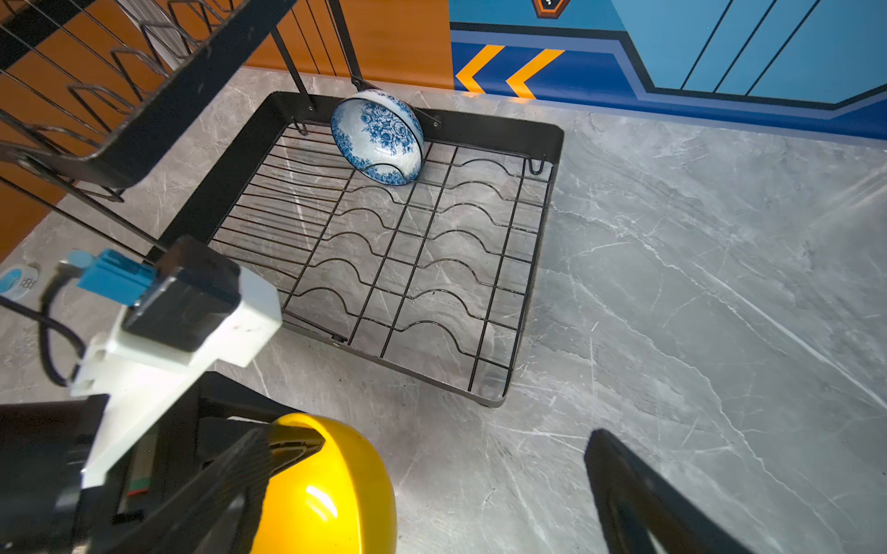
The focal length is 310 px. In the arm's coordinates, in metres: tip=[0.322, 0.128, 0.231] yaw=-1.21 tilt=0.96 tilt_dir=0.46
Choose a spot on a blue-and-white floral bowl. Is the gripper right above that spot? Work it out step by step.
Blue-and-white floral bowl: at (379, 137)
Going straight down, the gripper lands at: (464, 443)
Error right in the image: about -0.091 m
Error up in the image: about 0.337 m
Image right, in the arm's axes = (cos(yaw), sin(yaw)) = (cos(-1.21), sin(-1.21)) = (0.353, -0.936)
Image up, in the arm's axes = (-sin(yaw), cos(yaw)) = (0.936, 0.353)
Move = error right * image right + error up * image up = -0.091 * (0.353, -0.936) + 0.337 * (0.936, 0.353) = (0.283, 0.204) m
New position = tip + move = (0.322, 0.128) + (0.283, 0.204) = (0.605, 0.332) m
Length of the move = sqrt(0.283^2 + 0.204^2) = 0.349 m
Lined up (within 0.02 m)? 0.349 >= 0.02, so no
